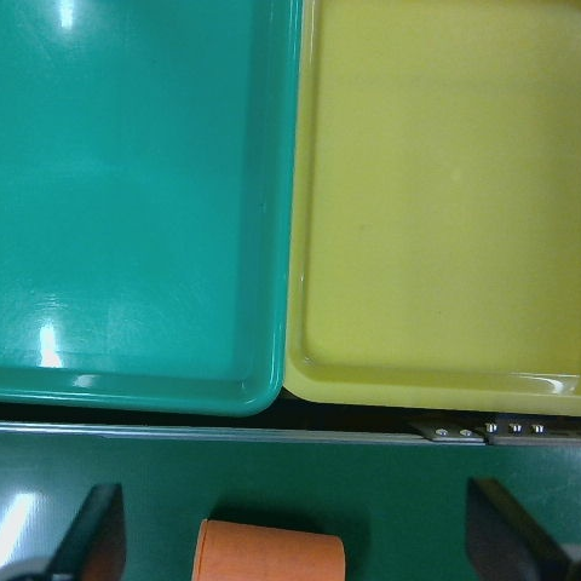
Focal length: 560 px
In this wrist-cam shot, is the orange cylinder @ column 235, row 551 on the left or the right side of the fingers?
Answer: left
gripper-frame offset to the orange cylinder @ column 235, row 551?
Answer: left 0.8 inches, down 3.9 inches, forward 5.4 inches
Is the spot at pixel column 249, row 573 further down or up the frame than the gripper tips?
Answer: down
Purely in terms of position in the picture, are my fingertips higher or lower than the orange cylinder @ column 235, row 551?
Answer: higher
